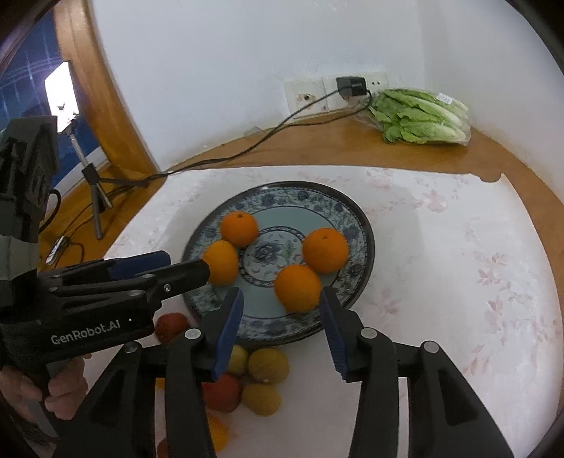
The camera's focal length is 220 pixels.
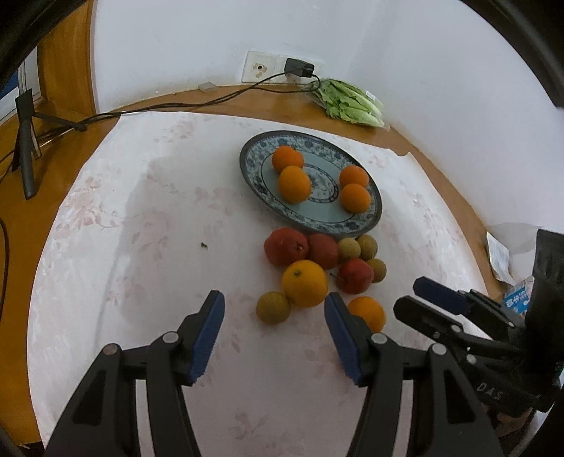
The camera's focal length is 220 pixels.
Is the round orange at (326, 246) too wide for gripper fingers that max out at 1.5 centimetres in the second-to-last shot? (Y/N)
Y

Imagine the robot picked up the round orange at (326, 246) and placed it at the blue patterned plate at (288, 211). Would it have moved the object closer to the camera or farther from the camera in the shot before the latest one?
farther

